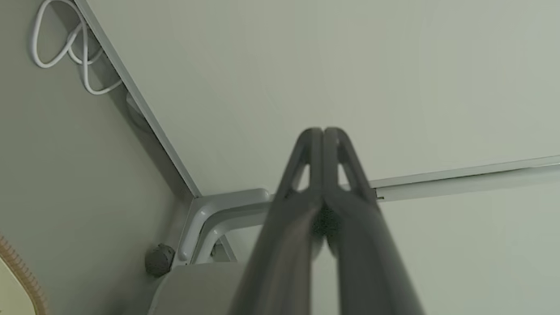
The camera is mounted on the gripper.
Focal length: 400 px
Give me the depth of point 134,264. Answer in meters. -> Around 0.844 metres.
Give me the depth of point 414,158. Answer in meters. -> Around 0.824 metres.
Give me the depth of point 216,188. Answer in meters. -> Around 0.949 metres.
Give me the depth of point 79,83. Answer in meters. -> Around 0.769 metres.
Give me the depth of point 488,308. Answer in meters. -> Around 1.172 metres.
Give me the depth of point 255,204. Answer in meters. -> Around 0.971 metres.
